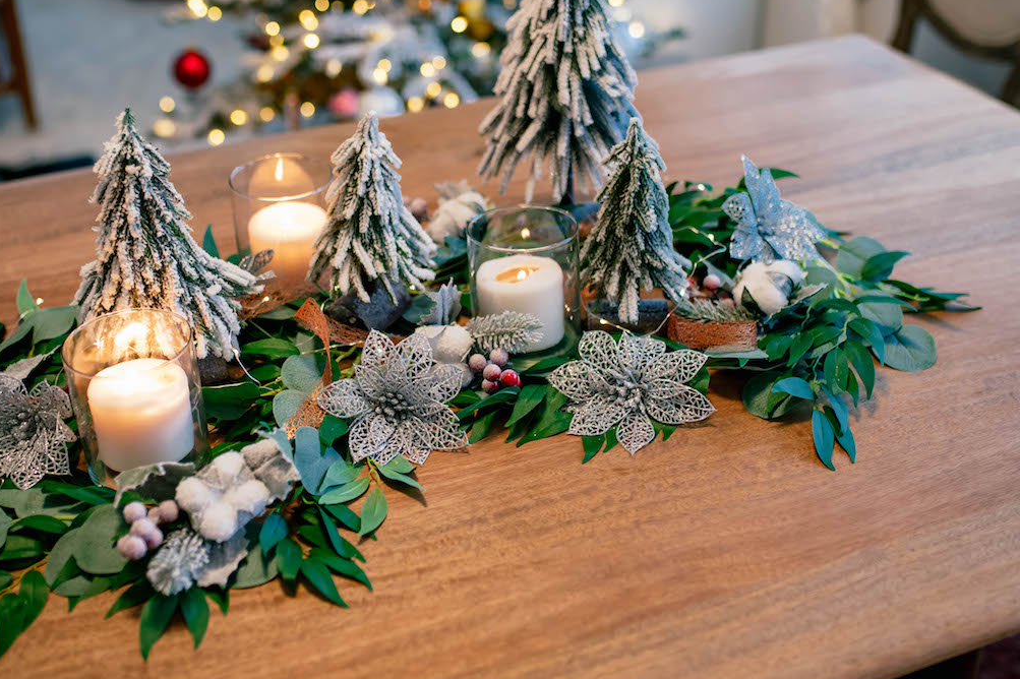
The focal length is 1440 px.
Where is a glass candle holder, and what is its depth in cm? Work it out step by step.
Position in the image: (134, 389)
Edge pixels: (128, 310), (141, 466)
Apparent size = √((141 − 128)² + (466 − 310)²) = 157 px
Actual size ≈ 10.9 cm
Distance = focal length × actual size / apparent size = 1440 × 10.9 / 157 = 100.0 cm
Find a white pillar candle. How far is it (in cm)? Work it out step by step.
Position in the image: (141, 413)
Edge pixels: (140, 466), (141, 359)
Apparent size = √((141 − 140)² + (466 − 359)²) = 107 px
Actual size ≈ 7.4 cm
Distance = focal length × actual size / apparent size = 1440 × 7.4 / 107 = 99.6 cm
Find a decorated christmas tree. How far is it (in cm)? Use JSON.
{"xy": [561, 68], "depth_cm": 121.0}
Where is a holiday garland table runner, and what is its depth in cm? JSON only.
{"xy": [342, 434], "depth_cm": 107.4}
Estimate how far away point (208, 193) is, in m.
1.419
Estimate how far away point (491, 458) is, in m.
1.061
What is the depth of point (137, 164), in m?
1.056
